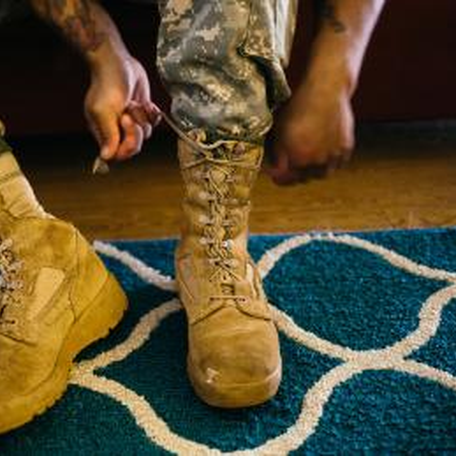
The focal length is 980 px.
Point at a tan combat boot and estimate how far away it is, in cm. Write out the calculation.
Pixel: (25, 301)
Edge pixels: (7, 154), (25, 421)
Apparent span = √((25 - 7)² + (421 - 154)²) = 268 px
True span ≈ 29.1 cm
Distance = focal length × true span / apparent span = 980 × 29.1 / 268 = 106.4 cm
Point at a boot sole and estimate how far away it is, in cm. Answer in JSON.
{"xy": [62, 368], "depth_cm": 108.1}
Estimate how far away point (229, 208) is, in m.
1.08
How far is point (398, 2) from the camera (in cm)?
134.9
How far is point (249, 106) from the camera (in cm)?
101.6
